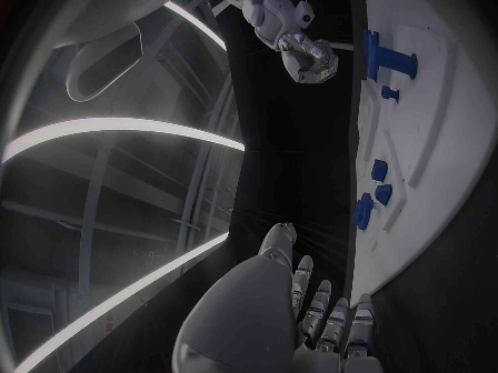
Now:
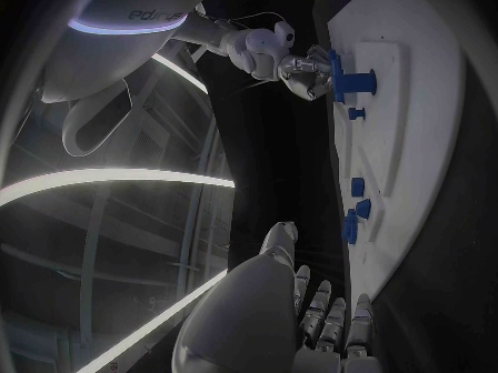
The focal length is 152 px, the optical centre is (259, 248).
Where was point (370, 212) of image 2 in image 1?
[390, 199]
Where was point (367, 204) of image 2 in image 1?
[388, 190]
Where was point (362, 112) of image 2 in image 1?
[396, 94]
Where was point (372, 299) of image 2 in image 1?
[379, 288]
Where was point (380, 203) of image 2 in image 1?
[403, 192]
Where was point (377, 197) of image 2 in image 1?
[400, 184]
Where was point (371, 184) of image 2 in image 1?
[395, 171]
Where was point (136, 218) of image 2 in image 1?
[140, 170]
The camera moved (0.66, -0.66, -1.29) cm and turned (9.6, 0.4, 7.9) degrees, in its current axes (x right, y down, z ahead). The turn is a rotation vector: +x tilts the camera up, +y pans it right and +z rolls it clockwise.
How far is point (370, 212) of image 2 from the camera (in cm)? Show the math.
Match in image 1: (390, 199)
Lens distortion: too large to triangulate
Depth by eye ≈ 14.3 cm
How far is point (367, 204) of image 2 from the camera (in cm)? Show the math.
Match in image 1: (388, 190)
Lens distortion: too large to triangulate
Depth by eye ≈ 14.1 cm
